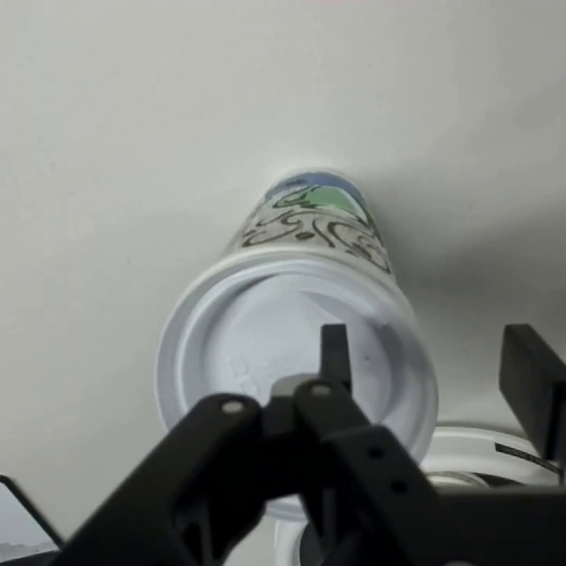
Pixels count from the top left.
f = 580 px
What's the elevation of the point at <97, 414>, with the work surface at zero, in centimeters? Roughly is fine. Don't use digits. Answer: Zero centimetres.
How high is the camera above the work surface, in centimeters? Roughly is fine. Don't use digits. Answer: Twenty-seven centimetres.
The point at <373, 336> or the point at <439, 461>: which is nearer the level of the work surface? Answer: The point at <439, 461>.
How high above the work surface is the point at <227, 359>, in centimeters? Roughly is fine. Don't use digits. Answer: Thirteen centimetres.
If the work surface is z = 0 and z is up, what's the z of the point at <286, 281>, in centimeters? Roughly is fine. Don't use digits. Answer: Twelve centimetres.
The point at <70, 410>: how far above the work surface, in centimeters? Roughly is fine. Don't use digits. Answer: Zero centimetres.
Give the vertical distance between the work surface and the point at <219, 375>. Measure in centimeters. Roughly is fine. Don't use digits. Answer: Thirteen centimetres.
